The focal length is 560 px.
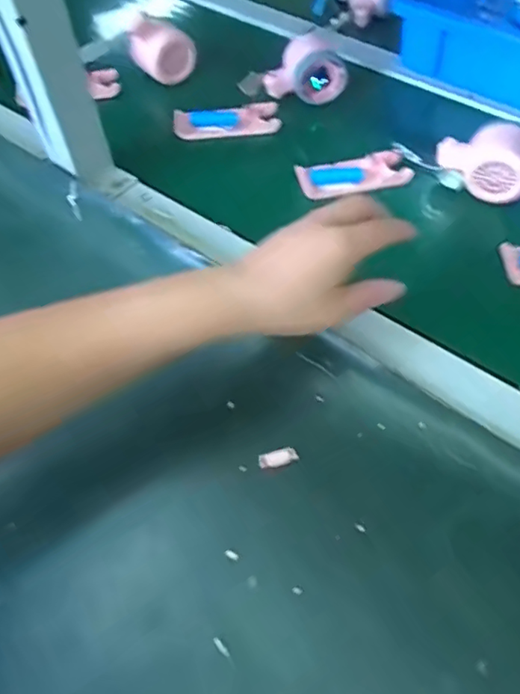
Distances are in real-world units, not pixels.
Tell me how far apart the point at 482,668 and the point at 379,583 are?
0.065m

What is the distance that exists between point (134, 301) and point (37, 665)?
0.198 m

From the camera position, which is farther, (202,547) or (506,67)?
(506,67)

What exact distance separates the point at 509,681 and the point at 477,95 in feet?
1.793

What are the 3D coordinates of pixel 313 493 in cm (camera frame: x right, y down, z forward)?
(3.5, 9.0, 36.3)

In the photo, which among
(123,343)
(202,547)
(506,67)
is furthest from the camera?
(506,67)

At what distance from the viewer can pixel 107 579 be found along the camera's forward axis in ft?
1.141

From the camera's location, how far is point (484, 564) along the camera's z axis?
335 mm

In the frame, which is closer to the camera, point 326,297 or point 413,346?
point 326,297

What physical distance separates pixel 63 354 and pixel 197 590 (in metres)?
0.153

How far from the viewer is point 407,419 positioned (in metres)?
0.384

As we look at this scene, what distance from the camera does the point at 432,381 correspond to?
403 mm

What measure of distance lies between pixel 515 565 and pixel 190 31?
908mm

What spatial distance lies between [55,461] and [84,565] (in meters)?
0.072

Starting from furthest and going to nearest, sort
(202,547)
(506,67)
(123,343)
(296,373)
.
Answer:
(506,67), (296,373), (202,547), (123,343)

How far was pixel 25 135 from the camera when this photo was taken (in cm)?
55.7

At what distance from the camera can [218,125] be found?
58.0 cm

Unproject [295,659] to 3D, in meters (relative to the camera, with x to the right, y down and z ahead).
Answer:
(0.021, 0.165, 0.320)

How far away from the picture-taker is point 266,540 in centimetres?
35.1

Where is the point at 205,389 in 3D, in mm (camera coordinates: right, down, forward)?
(-37, 28, 405)

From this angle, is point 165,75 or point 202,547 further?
point 165,75

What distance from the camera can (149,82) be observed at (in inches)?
27.13

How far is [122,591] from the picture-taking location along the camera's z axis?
34.3 cm
